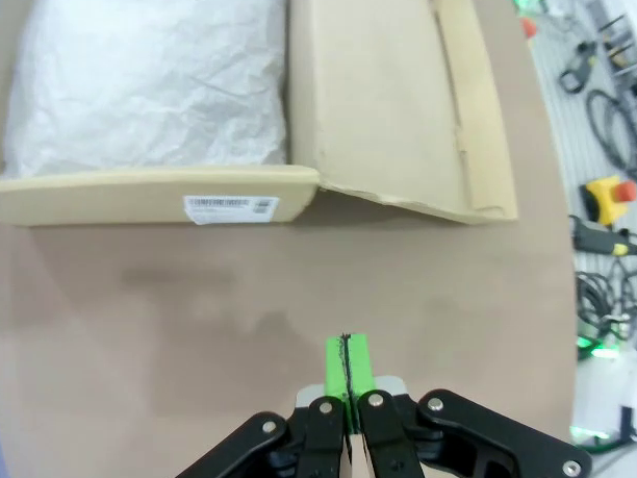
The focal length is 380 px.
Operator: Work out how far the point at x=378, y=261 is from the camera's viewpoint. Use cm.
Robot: Estimated at 31.1 cm.
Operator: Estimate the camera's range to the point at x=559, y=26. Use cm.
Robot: Close to 62.4 cm.
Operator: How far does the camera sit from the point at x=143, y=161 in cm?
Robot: Its depth is about 18.9 cm.
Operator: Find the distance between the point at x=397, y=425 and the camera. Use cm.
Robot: 8.9 cm.
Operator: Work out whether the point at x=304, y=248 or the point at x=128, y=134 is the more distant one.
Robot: The point at x=304, y=248, by depth.
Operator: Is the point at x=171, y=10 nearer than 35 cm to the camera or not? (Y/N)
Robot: Y.
